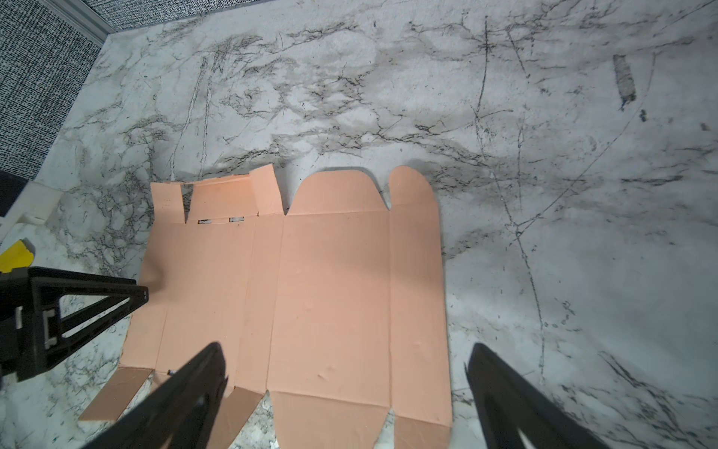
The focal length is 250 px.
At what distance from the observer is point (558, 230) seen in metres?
0.178

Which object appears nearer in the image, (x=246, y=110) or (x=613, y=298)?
(x=613, y=298)

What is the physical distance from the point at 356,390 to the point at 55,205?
0.552 m

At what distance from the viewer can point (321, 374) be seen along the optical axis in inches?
7.91

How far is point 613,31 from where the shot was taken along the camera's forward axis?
204mm

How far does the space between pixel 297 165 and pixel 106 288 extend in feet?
0.694

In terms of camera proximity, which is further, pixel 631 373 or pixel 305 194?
pixel 305 194

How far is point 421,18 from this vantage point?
10.72 inches

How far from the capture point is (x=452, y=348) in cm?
17.9

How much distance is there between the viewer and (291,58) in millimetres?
326

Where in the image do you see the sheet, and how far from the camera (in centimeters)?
(311,292), 22.2 centimeters

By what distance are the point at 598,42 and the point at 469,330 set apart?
0.242 metres

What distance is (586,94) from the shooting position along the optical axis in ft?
0.648

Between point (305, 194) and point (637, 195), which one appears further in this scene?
point (305, 194)

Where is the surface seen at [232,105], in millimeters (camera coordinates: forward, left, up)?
(340, 159, 141)

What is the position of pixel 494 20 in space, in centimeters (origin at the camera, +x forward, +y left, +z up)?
(24.2, -14.0, 17.7)

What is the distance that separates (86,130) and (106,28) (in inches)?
11.11

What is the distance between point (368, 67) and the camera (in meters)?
0.279
